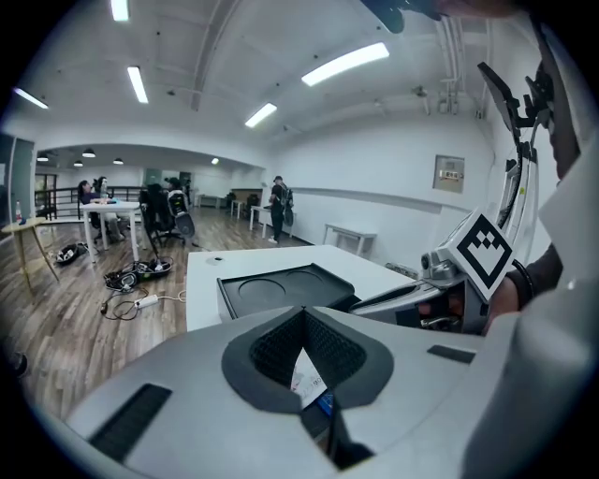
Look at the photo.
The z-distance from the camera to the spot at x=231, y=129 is 3.24 m.
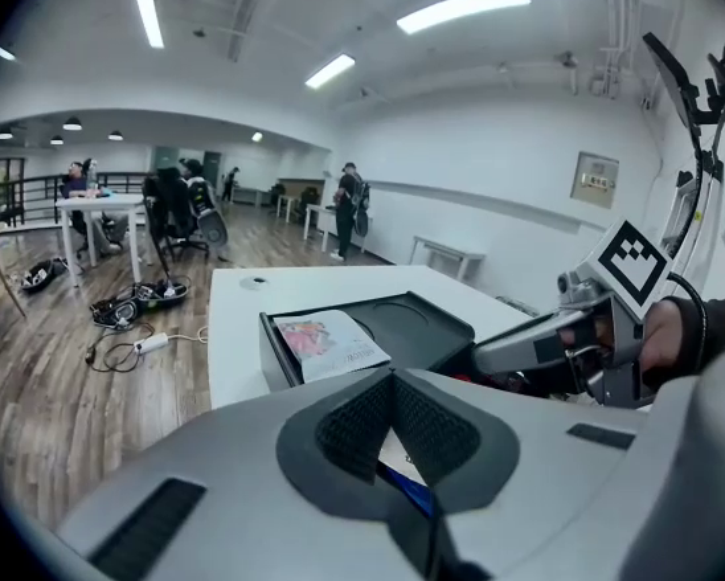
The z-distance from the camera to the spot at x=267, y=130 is 2.98 m.
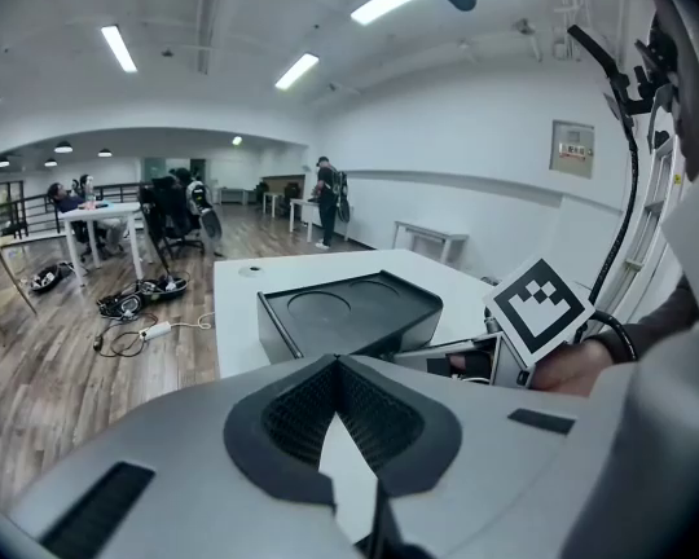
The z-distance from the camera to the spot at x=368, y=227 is 3.44 m.
